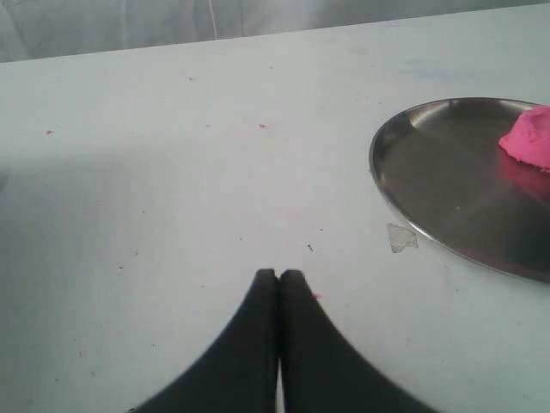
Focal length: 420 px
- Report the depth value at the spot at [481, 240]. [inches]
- Around 12 inches
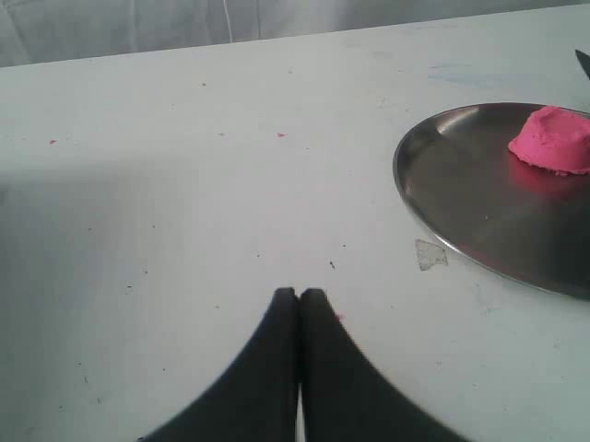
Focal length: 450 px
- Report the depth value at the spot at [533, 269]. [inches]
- Around 12 inches
